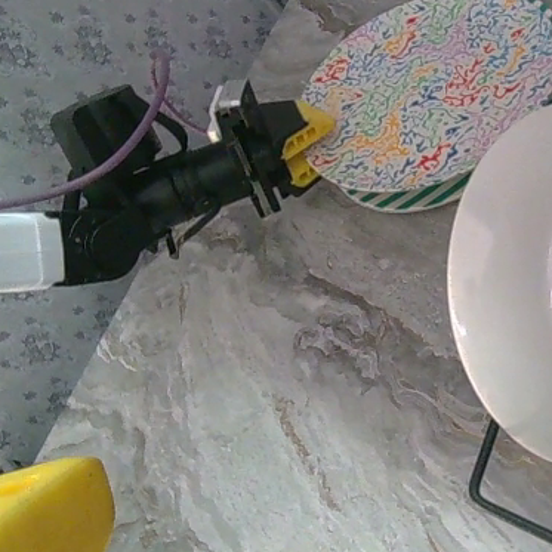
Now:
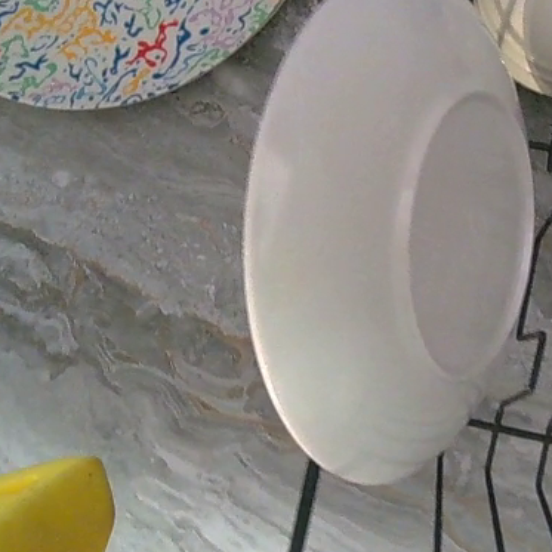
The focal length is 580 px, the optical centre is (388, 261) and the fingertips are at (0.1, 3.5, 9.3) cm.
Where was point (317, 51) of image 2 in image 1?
[498, 154]
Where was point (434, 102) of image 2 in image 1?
out of view
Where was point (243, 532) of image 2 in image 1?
[471, 526]
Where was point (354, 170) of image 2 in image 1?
[519, 227]
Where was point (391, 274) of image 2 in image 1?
[547, 293]
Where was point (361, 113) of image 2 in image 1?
[527, 191]
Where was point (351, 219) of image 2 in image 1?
[516, 257]
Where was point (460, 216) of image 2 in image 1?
out of view
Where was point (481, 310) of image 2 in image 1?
out of view
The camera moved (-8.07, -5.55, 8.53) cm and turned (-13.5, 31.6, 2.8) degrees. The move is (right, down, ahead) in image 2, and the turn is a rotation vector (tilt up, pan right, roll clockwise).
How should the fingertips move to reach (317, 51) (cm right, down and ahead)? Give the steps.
In image 1: (498, 154)
Lens distortion: small
Corrected for the turn = (498, 154) rotated by (13.5, -31.6, -2.8) degrees = (151, -8)
Disparity in x = 151 - 317 = -166 px
Pixels from centre = 151 - 388 = -237 px
Depth = (focal length * move right - pixels from centre * move ahead) / disparity = (580 * (-8.07) - (-237) * 8.53) / (-166) = (-4680.6 - (-2021.61)) / (-166) = -2658.99 / (-166) = 16.0 cm
Right of the camera = (x - centre x) * depth / focal length = (317 - 388) * 16.0 / 580 = -2.0 cm
Down from the camera = (y - centre y) * depth / focal length = (51 - 261) * 16.0 / 580 = -5.8 cm
From the fingertips = (right, down, depth) - fingertips = (-2.0, -5.8, 16.0) - (0.1, 3.5, 9.3) = (-2.1, -9.3, 6.7) cm
Between the fingers? no
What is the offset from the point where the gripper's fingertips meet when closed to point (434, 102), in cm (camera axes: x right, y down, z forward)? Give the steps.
In image 1: out of view, so can't triangulate
Depth by eye: about 19.9 cm
Right of the camera = (x - centre x) * depth / focal length = (434 - 388) * 19.9 / 580 = 1.6 cm
Down from the camera = (y - centre y) * depth / focal length = (102 - 261) * 19.9 / 580 = -5.5 cm
From the fingertips = (right, down, depth) - fingertips = (1.6, -5.5, 19.9) - (0.1, 3.5, 9.3) = (1.5, -9.0, 10.6) cm
Between the fingers? no
